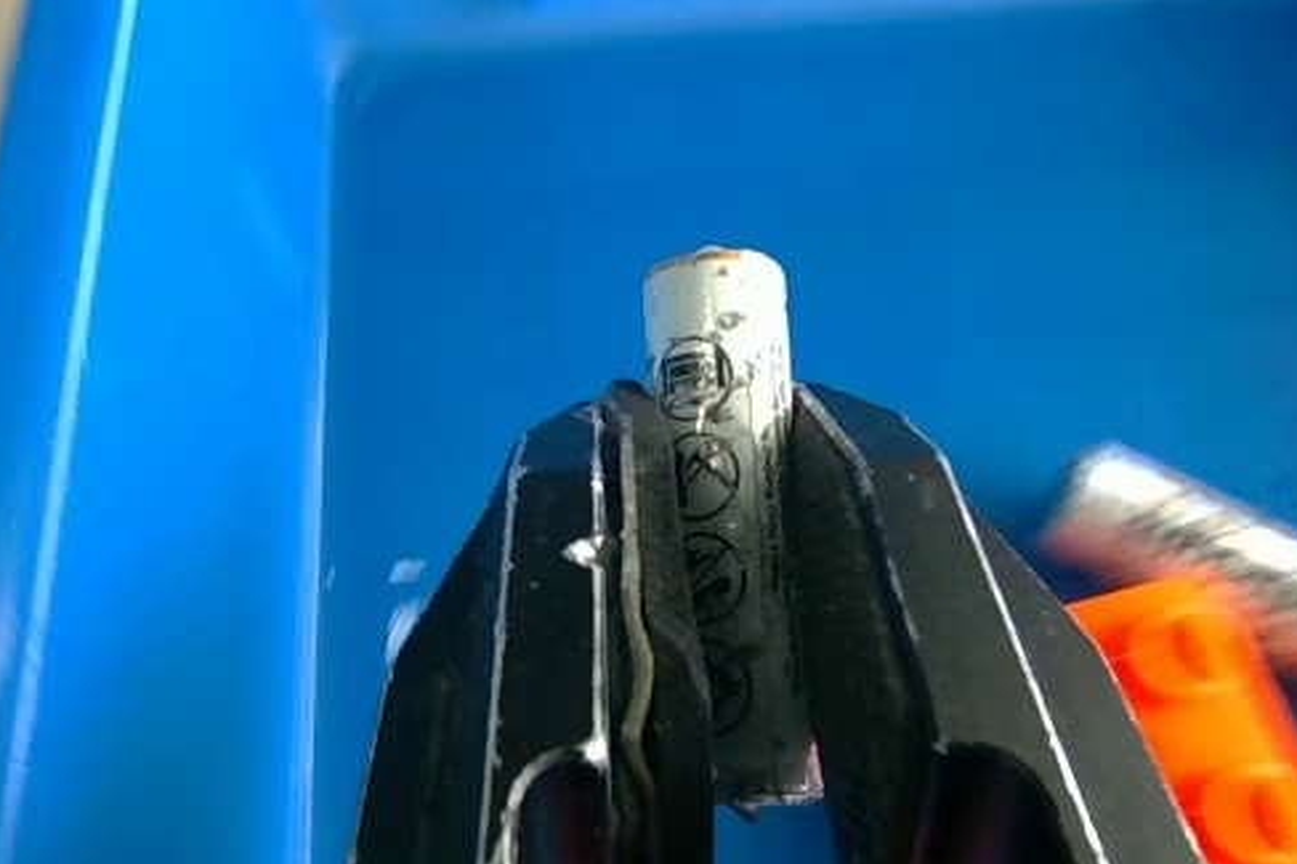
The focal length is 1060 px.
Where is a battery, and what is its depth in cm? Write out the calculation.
Pixel: (721, 381)
Opposite edges: (711, 248), (749, 802)
Span in the image = √((749 − 711)² + (802 − 248)²) = 555 px
True span ≈ 4.6 cm
Depth = focal length × true span / span in the image = 1060 × 4.6 / 555 = 8.8 cm
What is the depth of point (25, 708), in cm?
7.1
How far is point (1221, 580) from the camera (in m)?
0.114
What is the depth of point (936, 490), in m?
0.073
